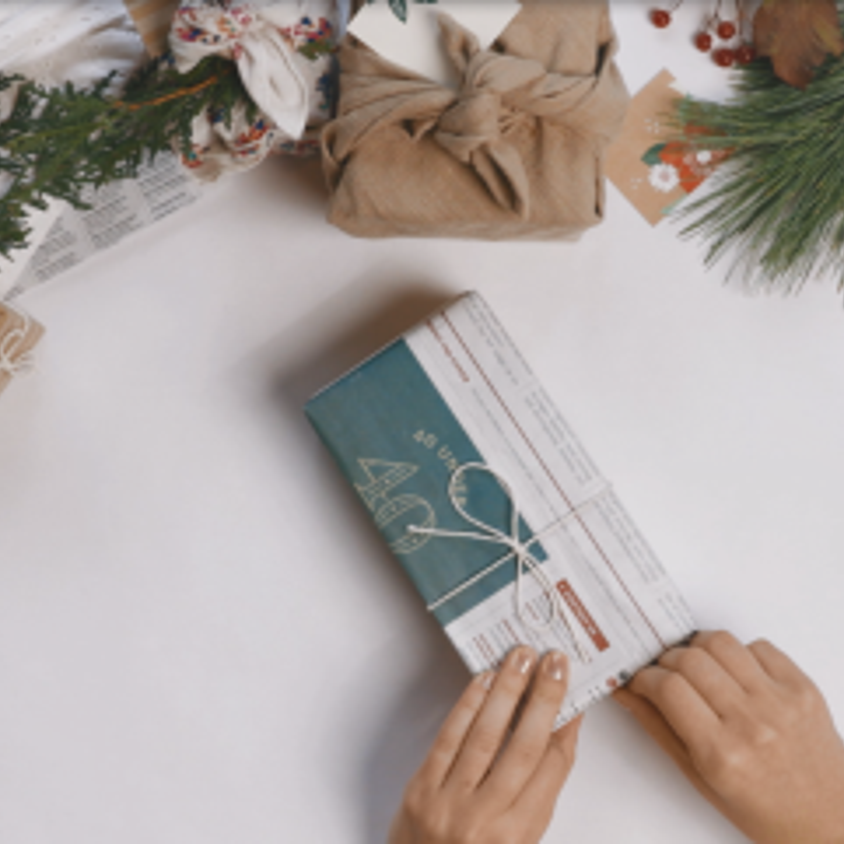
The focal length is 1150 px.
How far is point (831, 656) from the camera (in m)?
0.67
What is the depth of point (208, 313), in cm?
64.4
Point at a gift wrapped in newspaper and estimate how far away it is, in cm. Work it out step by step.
Position in the image: (499, 506)
Opposite edges: (376, 355), (632, 674)
Size in pixels = √((632 − 376)² + (674 − 355)²) = 409 px
Actual size ≈ 21.0 cm
Distance from the camera = focal length × actual size / size in pixels = 1150 × 21.0 / 409 = 59.0 cm
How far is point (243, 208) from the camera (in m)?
0.65
